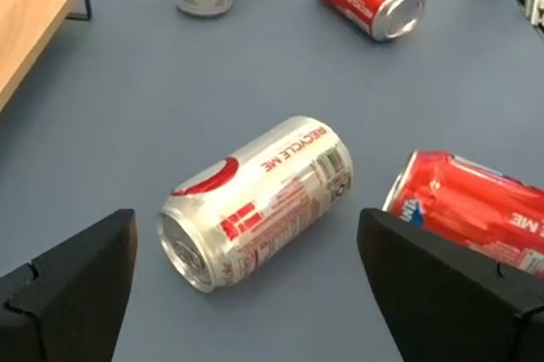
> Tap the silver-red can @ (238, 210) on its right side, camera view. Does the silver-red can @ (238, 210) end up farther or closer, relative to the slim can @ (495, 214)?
farther
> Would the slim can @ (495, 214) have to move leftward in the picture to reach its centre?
yes
